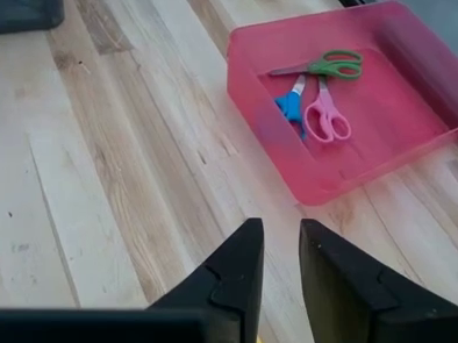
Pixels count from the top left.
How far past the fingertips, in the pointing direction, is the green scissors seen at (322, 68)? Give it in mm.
373 millimetres.
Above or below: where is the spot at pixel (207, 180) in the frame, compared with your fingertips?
Above.
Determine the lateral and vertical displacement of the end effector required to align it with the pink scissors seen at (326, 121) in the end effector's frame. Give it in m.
Right by 0.075 metres, down by 0.040 metres.
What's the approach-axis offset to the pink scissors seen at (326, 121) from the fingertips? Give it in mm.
308 millimetres.
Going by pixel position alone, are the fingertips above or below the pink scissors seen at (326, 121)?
Below.
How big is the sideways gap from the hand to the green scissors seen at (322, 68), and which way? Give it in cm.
Right by 8.0 centimetres.
